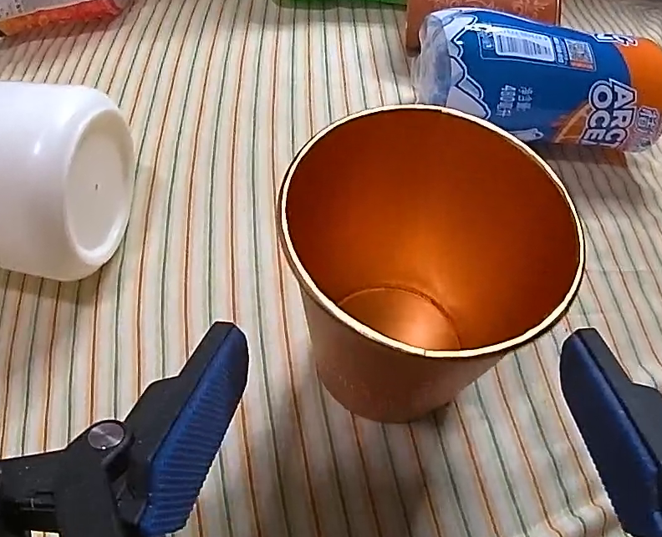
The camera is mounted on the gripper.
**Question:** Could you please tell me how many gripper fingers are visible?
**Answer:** Two fingers

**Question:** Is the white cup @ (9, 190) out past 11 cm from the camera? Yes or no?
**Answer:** Yes.

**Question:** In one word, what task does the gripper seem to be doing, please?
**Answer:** Grasping

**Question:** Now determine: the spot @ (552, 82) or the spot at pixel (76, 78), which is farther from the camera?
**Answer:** The spot at pixel (76, 78).

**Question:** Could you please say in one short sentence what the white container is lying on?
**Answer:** The white container is lying on a striped cloth.

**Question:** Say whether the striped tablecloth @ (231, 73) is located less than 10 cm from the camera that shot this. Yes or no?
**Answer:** No.

